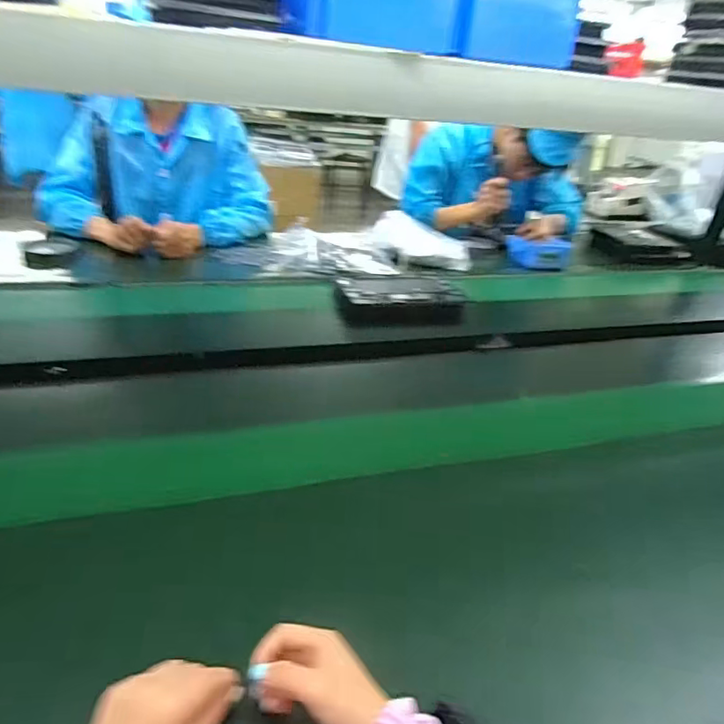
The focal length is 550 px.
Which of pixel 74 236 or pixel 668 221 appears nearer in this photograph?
pixel 74 236

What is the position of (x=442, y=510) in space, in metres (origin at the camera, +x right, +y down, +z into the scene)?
(0.098, 0.180, 0.686)

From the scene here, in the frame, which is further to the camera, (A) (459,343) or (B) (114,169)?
(B) (114,169)

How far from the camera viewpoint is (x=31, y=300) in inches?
43.45

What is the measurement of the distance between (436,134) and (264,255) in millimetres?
668

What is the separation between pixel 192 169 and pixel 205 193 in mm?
63

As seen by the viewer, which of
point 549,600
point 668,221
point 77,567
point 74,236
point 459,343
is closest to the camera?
point 549,600

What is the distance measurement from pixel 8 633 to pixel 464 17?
95.0cm

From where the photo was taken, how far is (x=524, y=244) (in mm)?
1475

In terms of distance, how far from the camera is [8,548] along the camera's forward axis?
2.110ft

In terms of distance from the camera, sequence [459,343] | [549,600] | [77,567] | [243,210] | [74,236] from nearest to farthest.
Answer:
[549,600]
[77,567]
[459,343]
[74,236]
[243,210]

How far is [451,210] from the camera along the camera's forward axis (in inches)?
59.94

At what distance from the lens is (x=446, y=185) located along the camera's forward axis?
161.3 centimetres

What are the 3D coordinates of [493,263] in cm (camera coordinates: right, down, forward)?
(32.4, -24.6, 137.6)

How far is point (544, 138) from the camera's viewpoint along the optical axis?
139.6 cm

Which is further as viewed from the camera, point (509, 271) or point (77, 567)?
point (509, 271)

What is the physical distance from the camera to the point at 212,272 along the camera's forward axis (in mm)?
1282

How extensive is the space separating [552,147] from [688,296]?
65.7 cm

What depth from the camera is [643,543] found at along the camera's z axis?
0.669 metres

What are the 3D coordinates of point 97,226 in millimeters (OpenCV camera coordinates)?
(-592, -304, 1209)

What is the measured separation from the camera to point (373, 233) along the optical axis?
53.31 inches

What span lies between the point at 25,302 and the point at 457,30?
3.095 ft

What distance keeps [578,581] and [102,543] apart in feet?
1.979
